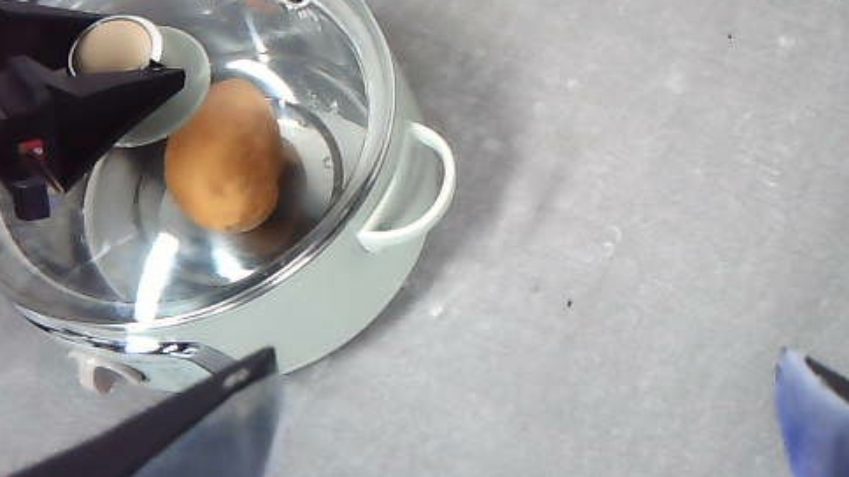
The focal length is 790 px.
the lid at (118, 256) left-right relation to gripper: left
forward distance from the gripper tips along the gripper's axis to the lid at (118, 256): 32.9 centimeters
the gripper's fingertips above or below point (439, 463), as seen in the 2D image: above
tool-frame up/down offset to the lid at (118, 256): down 12.7 centimeters
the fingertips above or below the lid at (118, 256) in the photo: below
